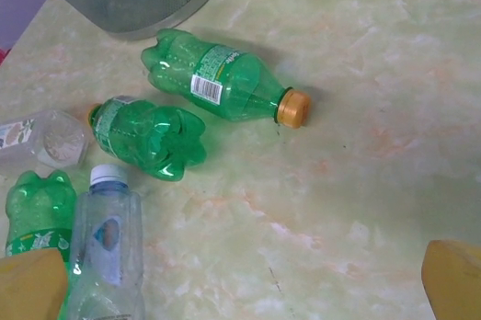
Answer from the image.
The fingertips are 18.1 cm off the table.
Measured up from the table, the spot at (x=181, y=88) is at 4.7 cm.
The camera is 27.2 cm above the table.
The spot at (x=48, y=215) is 4.7 cm above the table.
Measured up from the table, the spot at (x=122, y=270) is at 2.9 cm.
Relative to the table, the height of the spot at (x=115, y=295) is 3.4 cm.
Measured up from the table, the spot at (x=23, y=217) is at 5.9 cm.
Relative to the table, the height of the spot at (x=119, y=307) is 3.4 cm.
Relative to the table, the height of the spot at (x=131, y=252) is 2.4 cm.
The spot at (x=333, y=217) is 0.0 cm above the table.
